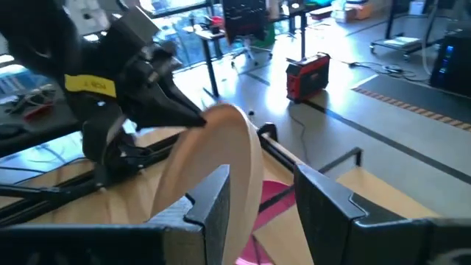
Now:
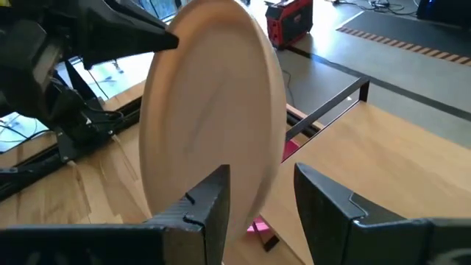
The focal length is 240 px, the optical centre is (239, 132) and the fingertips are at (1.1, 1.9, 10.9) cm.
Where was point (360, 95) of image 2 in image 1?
[355, 160]
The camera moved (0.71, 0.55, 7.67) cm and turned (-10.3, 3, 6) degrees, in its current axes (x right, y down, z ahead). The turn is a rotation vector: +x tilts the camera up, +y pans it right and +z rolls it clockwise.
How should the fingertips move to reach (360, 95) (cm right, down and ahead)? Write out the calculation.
In image 1: (355, 160)
Lens distortion: small
With the camera's turn undone = (355, 160) rotated by (10.3, -3, -6) degrees = (340, 105)
Shift in x = 340 - 360 = -20 px
Pixels from centre = 340 - 239 = 101 px
Depth = (focal length × move right - pixels from centre × move ahead) / shift = (240 × 0.71 - 101 × 7.67) / (-20) = (170.4 - 774.67) / (-20) = -604.27 / (-20) = 30.2 cm
Right of the camera ≈ 15.3 cm
Down from the camera ≈ -4.8 cm
From the fingertips = (right, down, depth) - fingertips = (15.3, -4.8, 30.2) - (1.1, 1.9, 10.9) = (14.2, -6.7, 19.3) cm
Between the fingers? no
